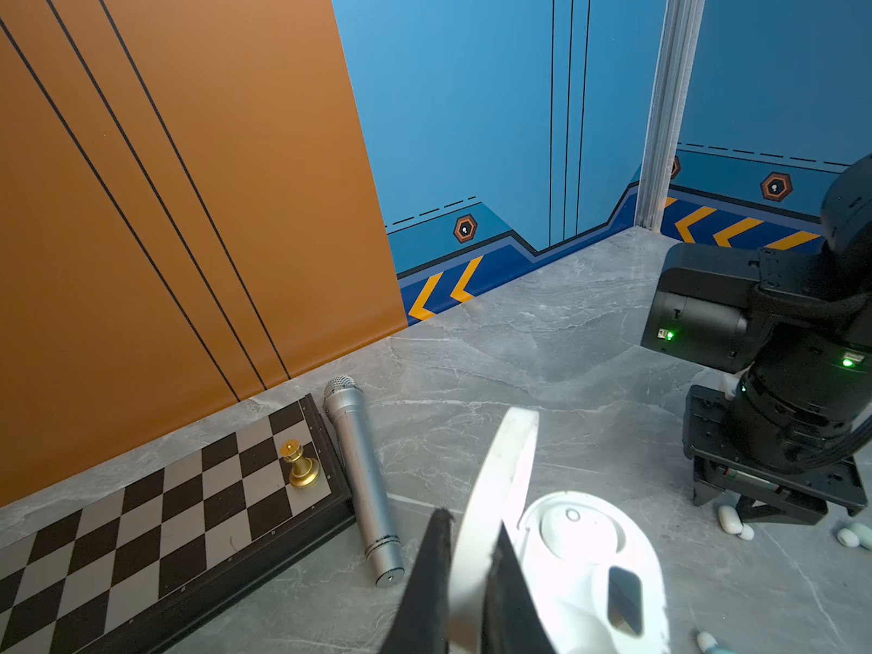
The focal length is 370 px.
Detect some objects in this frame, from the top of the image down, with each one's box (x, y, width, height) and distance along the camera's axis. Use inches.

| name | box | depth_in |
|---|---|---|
| silver microphone | [324, 376, 81, 212] | 16.9 |
| gold chess piece | [280, 439, 40, 49] | 13.9 |

